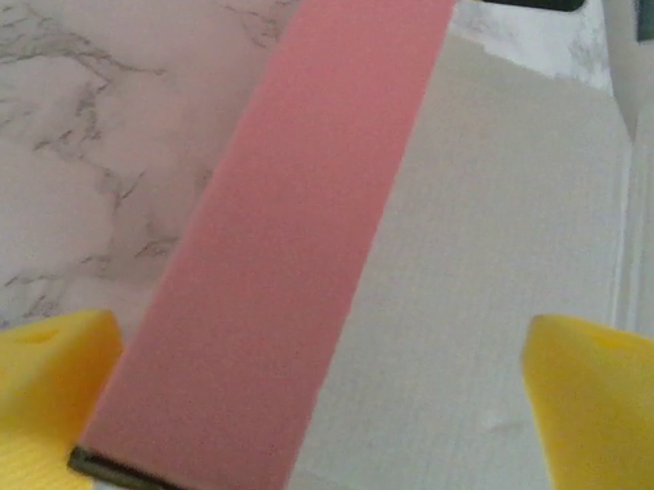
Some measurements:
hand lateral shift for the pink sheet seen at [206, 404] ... 1.5 centimeters to the left
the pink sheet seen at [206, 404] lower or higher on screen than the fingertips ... lower
